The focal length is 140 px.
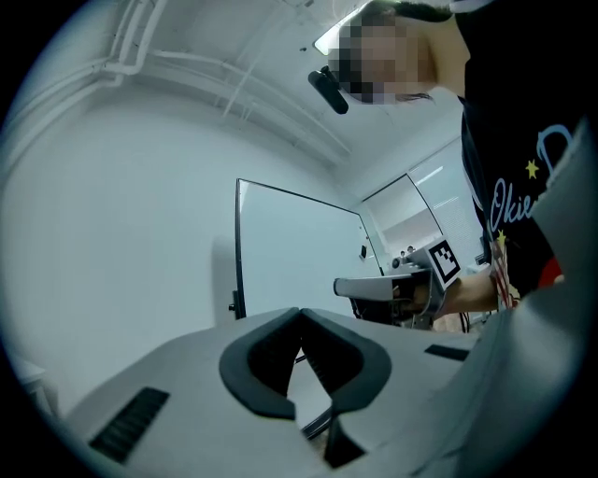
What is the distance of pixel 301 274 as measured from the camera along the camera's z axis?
0.622m

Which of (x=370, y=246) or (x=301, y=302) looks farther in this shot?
(x=370, y=246)

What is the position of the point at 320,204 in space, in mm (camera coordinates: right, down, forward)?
(144, -227, 939)

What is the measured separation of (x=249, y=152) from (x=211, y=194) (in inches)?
28.71

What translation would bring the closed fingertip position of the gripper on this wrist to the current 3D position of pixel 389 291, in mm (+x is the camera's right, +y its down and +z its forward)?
(93, 6, 26)

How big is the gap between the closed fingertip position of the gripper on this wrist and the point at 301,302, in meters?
0.502

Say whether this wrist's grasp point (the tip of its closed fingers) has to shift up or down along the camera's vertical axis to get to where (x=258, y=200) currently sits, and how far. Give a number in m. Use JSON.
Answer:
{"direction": "up", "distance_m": 0.235}

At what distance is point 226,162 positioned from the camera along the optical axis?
1017 mm

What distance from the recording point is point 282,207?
0.723m

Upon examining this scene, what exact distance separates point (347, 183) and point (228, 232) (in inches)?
90.03

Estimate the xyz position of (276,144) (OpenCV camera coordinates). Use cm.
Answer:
(-30.8, -128.0, 170.1)

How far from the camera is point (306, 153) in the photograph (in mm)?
2238

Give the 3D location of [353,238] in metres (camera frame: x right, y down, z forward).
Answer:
(0.414, 0.003, 1.027)

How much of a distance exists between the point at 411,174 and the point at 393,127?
92.4 cm

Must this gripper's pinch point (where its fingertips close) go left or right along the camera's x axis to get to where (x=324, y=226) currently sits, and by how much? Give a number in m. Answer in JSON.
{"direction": "right", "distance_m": 0.153}

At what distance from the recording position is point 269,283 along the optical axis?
0.518 m

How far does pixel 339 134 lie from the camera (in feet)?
6.775

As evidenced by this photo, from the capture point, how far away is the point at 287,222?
0.700 meters

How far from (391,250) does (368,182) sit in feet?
3.866

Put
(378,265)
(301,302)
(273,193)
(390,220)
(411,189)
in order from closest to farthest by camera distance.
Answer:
(301,302) → (273,193) → (378,265) → (411,189) → (390,220)

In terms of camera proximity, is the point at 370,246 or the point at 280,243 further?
the point at 370,246

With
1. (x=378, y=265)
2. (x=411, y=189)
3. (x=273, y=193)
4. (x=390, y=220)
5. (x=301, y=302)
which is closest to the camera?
(x=301, y=302)

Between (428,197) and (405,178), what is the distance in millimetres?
435

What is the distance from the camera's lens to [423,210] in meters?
1.565

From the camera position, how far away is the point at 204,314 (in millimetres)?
544

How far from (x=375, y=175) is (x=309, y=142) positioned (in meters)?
1.178

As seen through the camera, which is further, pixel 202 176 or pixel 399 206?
pixel 399 206
